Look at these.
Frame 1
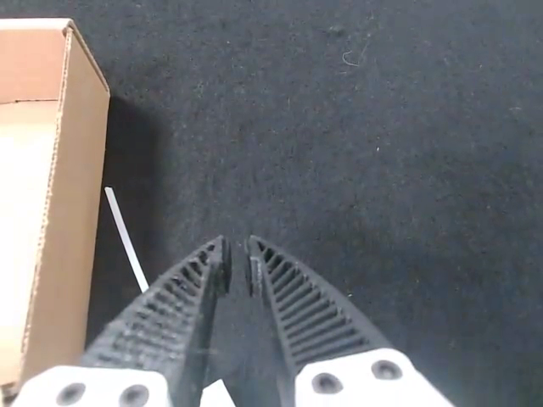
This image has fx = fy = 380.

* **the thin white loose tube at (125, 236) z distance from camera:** 0.188 meters
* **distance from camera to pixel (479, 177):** 0.203 meters
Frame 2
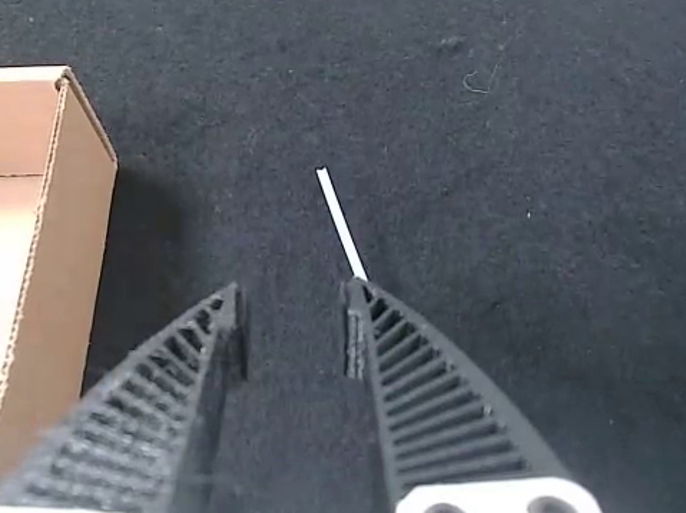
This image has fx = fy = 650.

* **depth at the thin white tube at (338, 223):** 0.228 meters
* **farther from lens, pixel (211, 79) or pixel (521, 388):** pixel (211, 79)
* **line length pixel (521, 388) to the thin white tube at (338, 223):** 0.080 meters
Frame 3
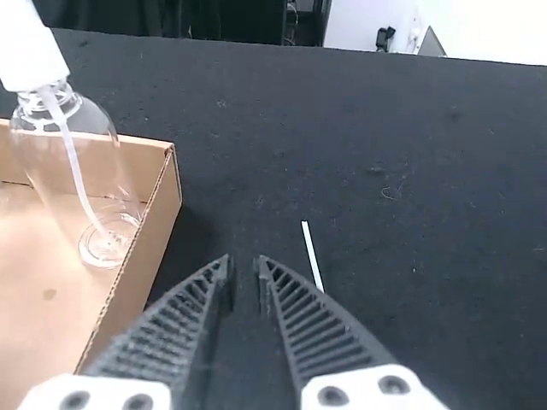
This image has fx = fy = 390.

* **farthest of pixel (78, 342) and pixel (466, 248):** pixel (466, 248)
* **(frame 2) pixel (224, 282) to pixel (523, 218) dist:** 0.105 meters
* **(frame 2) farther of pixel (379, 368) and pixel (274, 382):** pixel (274, 382)
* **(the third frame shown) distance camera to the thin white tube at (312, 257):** 0.226 meters
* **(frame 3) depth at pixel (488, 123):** 0.306 meters
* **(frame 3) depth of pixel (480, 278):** 0.223 meters
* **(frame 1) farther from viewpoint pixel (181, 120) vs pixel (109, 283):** pixel (181, 120)
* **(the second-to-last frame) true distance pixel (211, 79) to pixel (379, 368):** 0.188 meters
